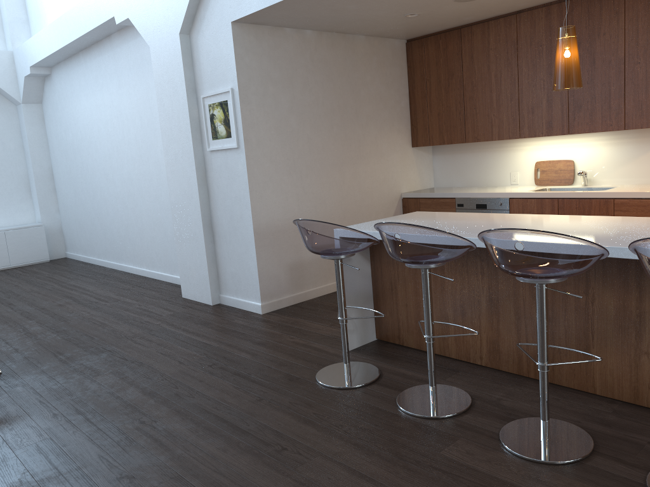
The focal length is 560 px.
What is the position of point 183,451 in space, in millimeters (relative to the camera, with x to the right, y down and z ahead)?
(-688, 1016, 2742)

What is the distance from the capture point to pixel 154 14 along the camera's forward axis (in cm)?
535

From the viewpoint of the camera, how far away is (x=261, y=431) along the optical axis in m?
2.88

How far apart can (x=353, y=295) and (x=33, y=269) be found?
6585 mm

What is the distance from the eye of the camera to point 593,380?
2943mm

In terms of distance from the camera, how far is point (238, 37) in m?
4.70

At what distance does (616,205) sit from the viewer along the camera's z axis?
15.0 ft

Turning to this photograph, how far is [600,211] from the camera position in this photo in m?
4.67

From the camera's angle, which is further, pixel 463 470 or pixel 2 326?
pixel 2 326

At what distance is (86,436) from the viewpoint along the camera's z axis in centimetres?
299

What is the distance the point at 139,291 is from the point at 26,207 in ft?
13.9

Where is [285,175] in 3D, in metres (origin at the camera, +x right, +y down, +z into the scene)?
(-0.36, -0.62, 5.12)

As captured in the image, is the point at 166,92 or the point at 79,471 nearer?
the point at 79,471

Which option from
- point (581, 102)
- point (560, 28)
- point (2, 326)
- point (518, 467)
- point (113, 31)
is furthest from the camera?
point (113, 31)

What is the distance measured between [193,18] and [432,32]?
2.42m

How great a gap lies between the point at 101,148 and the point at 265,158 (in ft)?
12.1

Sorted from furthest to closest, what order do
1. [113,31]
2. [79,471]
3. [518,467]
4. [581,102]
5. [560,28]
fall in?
[113,31] → [581,102] → [560,28] → [79,471] → [518,467]

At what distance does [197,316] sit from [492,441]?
322 cm

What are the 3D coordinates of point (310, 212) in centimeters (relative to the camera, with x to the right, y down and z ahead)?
(-14, -30, 535)

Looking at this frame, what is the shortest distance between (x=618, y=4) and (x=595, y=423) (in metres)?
3.49

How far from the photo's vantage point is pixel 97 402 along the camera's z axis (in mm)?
3410

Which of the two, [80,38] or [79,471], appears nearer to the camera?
[79,471]

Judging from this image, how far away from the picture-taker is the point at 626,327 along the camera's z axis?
2773mm
